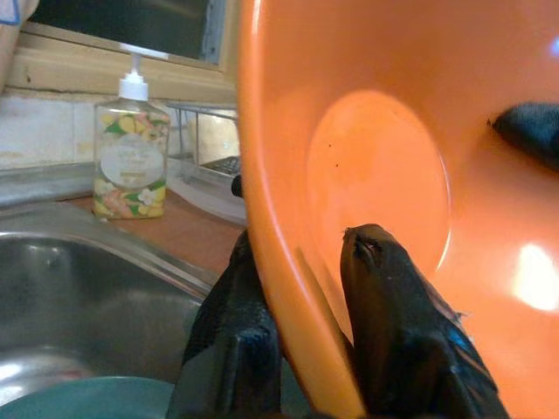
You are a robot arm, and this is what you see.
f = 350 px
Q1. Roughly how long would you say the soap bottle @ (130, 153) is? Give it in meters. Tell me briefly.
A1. Approximately 0.162 metres.

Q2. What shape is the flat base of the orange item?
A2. Round.

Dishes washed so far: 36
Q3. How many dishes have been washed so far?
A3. 36 dishes.

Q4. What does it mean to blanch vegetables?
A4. Boil them briefly, then cool them in ice water.

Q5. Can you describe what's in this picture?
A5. Black gripper fingers are on either side of the rim of an orange bowl or basin next to a metal sink, with a floral pump bottle behind.

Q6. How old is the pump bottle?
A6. The photo doesn't show how old the bottle is, so I can't tell.

